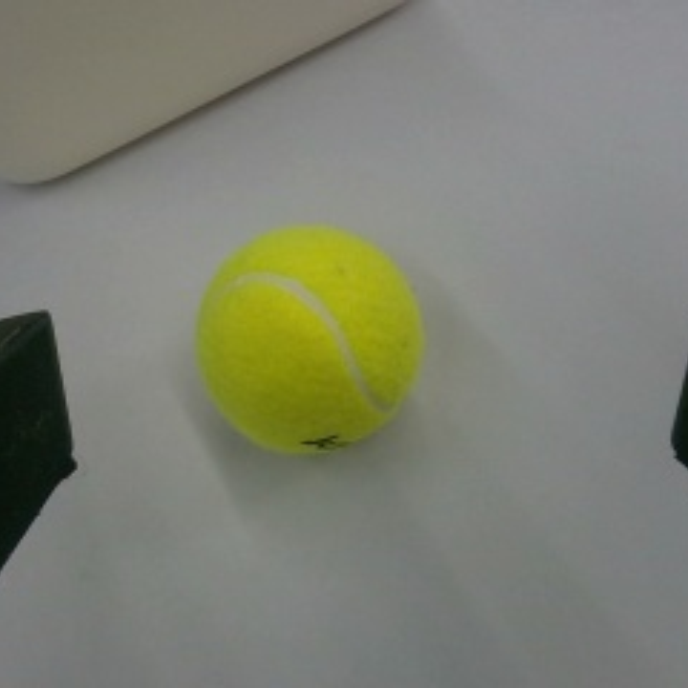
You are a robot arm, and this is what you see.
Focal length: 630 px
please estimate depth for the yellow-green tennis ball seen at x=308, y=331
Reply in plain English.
From the lens, the yellow-green tennis ball seen at x=308, y=331 is about 15.6 cm away.

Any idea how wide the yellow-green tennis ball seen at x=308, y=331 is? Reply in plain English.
The width of the yellow-green tennis ball seen at x=308, y=331 is 6.1 cm.

